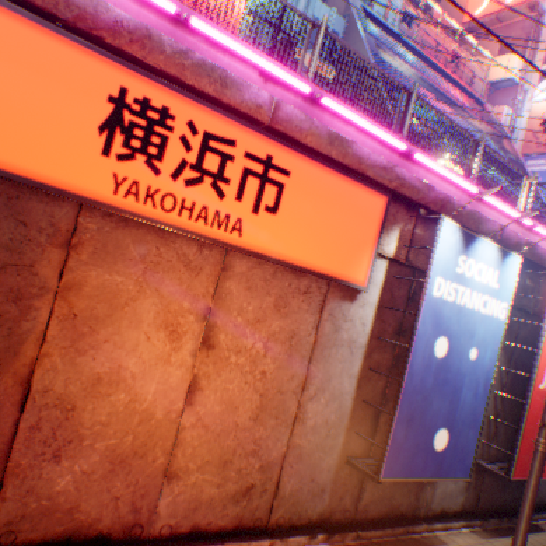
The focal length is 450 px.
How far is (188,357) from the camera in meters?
5.90

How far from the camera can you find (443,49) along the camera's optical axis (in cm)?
3388

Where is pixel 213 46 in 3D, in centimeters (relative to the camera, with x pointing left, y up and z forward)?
(82, 307, 589)

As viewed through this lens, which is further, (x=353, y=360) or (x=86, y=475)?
(x=353, y=360)

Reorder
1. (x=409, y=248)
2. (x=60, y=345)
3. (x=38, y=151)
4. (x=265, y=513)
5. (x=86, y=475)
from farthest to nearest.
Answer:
(x=409, y=248)
(x=265, y=513)
(x=86, y=475)
(x=60, y=345)
(x=38, y=151)

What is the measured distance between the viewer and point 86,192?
15.3ft

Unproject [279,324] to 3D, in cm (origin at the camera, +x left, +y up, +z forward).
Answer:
(-6, -75, 678)

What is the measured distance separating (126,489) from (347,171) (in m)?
5.51

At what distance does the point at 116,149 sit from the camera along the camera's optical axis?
4.82m

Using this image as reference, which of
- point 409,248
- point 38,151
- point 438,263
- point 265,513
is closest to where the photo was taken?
point 38,151

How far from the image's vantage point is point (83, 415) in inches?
202

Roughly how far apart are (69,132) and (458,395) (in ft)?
25.4

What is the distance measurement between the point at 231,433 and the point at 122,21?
17.9 ft

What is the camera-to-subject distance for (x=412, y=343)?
7.64m

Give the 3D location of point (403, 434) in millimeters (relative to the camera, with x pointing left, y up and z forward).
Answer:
(-2077, -2622, 7774)

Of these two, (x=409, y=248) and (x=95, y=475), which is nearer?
(x=95, y=475)

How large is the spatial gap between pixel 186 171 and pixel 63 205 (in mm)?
1517

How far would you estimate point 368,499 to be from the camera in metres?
8.52

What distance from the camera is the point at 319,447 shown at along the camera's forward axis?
760 cm

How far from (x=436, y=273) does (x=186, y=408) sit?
4581mm

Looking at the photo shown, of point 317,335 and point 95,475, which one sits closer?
point 95,475

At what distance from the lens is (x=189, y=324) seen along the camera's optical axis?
585 cm

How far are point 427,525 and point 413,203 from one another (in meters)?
6.34
